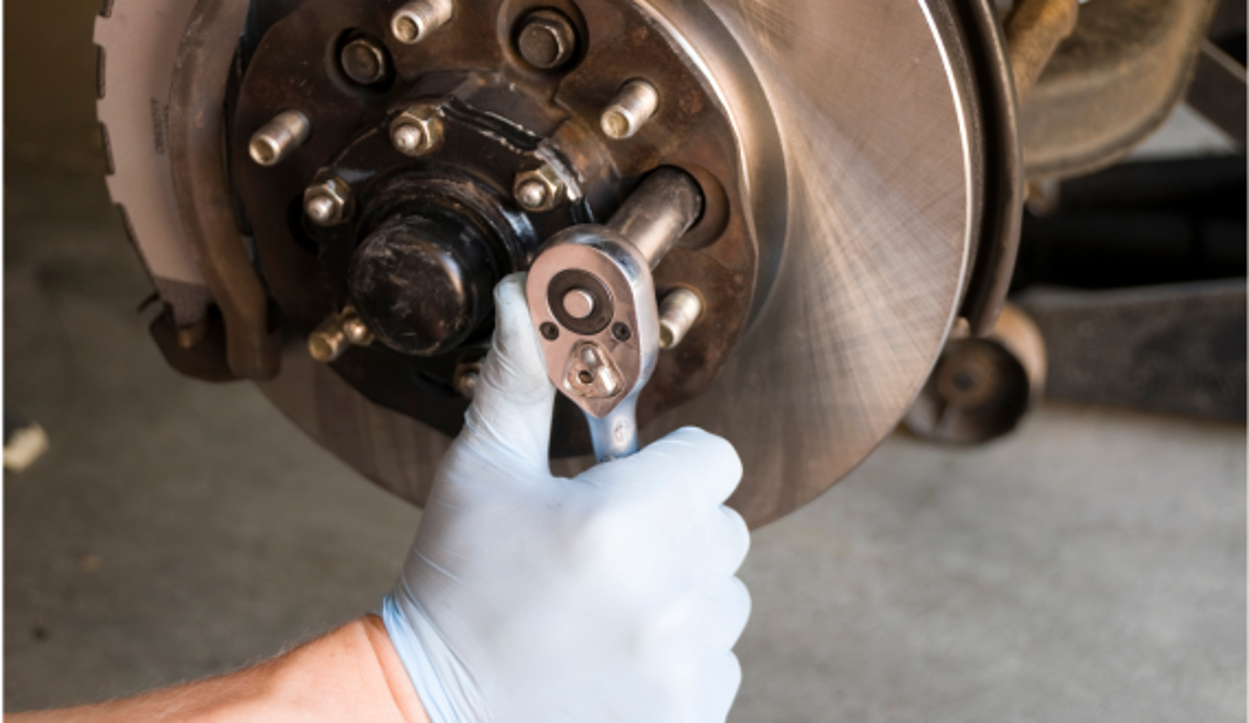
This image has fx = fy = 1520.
### How far off is the chrome ratchet head @ <597, 329> from whoever took this picture? I need it in m. Just the number.
0.522

### Say the depth of pixel <577, 58>. I need it in m. Just the number.
0.541

### Find the distance between pixel <855, 360> and the camera. I need it in m. Just the number.
0.588

### Straight-line distance, pixel <629, 371> to the chrome ratchet head @ <597, 329>? I need it in m. Just the number.
0.018

### Compute the norm of the vector from pixel <855, 360> to pixel <577, 58>. I need it in m. Just the number.
0.158

### So how far away from us is pixel <629, 371> in this picture? I need it in m. Just the number.
0.525

### Looking at this photo, what's the depth of pixel <204, 239>? I need it in m. Just the number.
0.595

